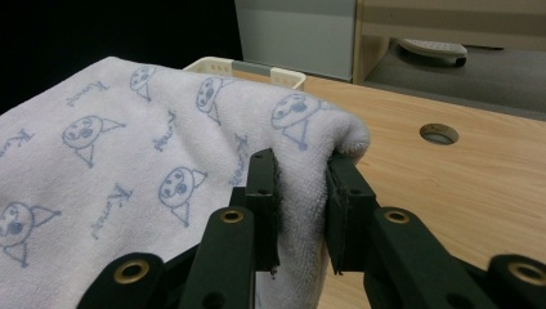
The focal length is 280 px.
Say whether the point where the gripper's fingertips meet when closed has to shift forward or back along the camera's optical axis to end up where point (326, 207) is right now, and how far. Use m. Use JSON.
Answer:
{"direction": "back", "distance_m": 0.024}

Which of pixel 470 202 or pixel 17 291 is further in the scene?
pixel 470 202

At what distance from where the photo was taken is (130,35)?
3.350ft

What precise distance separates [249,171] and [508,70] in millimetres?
1992

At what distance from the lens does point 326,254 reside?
0.314 feet

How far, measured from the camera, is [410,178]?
34.0 centimetres

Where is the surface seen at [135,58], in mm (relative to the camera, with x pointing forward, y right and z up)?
(1065, -523, 366)

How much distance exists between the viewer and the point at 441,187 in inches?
12.73

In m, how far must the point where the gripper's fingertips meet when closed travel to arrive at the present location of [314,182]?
0.024

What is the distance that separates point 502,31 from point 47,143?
1488 millimetres

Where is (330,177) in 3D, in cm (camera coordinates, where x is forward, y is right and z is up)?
(8.7, 1.8, -0.7)

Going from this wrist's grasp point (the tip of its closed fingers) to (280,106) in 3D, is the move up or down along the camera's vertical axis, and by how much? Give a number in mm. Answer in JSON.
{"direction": "up", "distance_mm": 25}

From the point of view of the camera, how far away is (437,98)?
1.419 meters

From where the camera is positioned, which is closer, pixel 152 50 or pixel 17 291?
pixel 17 291

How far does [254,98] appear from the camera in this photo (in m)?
0.123

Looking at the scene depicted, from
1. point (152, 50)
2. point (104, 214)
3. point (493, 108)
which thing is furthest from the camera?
point (493, 108)

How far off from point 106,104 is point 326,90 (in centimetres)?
40.9

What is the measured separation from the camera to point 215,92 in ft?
0.480

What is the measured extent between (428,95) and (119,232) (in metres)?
1.619

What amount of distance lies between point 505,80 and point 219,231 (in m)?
1.900

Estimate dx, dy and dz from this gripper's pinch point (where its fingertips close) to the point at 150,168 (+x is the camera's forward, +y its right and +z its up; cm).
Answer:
(2.1, -6.7, 0.0)

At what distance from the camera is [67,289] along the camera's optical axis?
11.4cm

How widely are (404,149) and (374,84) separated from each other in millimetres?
1340

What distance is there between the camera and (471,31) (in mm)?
1153

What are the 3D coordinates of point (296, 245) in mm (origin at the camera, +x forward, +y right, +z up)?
(89, 8, -29)

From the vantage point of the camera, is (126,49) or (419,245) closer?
(419,245)

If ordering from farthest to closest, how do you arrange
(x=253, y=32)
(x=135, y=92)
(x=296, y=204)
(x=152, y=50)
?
(x=253, y=32)
(x=152, y=50)
(x=135, y=92)
(x=296, y=204)
